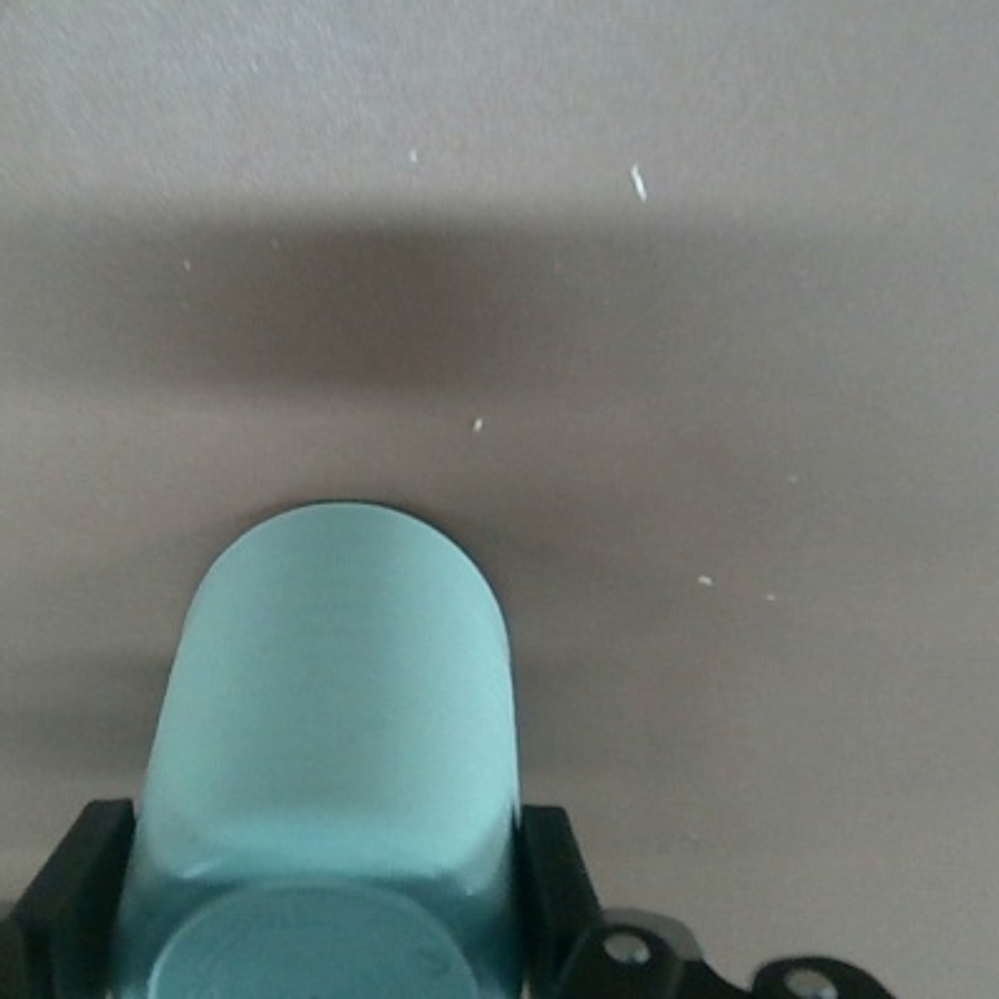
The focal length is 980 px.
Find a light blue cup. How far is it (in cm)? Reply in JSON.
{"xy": [321, 947], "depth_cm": 12.3}
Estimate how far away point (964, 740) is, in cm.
21.2
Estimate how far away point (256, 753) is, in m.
0.134
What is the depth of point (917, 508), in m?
0.194
